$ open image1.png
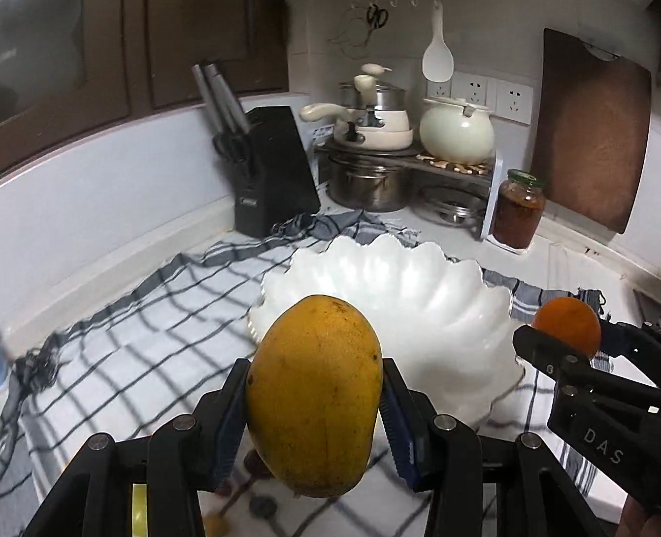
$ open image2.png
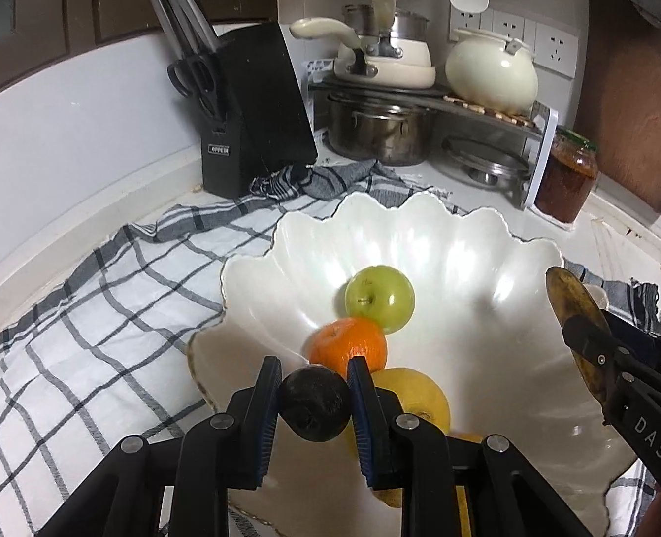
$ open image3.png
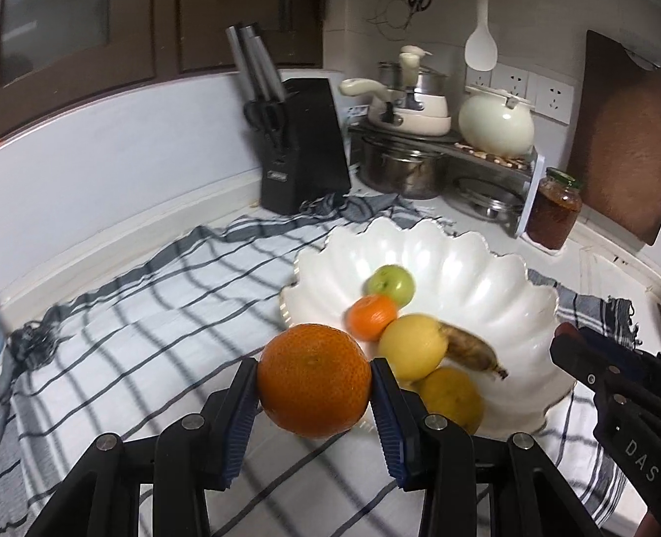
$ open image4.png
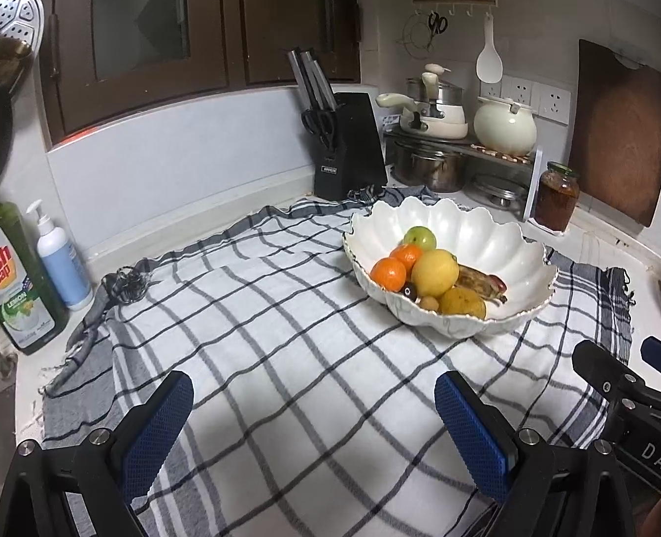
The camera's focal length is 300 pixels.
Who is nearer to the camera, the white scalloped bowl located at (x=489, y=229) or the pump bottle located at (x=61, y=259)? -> the pump bottle
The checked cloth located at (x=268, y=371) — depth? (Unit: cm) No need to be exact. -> 28 cm
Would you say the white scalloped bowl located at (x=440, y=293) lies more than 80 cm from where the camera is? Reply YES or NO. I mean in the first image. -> NO
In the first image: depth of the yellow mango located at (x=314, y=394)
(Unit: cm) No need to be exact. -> 8 cm
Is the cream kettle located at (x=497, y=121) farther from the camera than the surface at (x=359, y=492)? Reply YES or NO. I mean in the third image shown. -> YES
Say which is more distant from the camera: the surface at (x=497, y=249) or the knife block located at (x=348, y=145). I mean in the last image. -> the knife block located at (x=348, y=145)
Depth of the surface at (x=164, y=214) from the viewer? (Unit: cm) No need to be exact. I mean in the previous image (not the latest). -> 42 cm
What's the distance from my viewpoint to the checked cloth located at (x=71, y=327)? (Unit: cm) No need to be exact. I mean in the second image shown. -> 21 cm
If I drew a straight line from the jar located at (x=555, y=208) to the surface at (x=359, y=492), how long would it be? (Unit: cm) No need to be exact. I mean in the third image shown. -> 54 cm
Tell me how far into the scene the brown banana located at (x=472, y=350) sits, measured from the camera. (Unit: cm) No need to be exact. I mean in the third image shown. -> 25 cm
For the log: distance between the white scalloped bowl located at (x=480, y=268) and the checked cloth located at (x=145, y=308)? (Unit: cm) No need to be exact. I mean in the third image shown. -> 41 cm
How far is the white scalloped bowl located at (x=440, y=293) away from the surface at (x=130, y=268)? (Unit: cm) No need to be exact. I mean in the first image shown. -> 48 cm
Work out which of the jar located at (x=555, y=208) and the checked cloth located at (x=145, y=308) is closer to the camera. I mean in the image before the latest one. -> the checked cloth
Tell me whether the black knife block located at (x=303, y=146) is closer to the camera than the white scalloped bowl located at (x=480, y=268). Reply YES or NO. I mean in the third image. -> NO
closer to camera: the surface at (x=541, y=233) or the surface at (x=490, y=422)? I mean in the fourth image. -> the surface at (x=490, y=422)
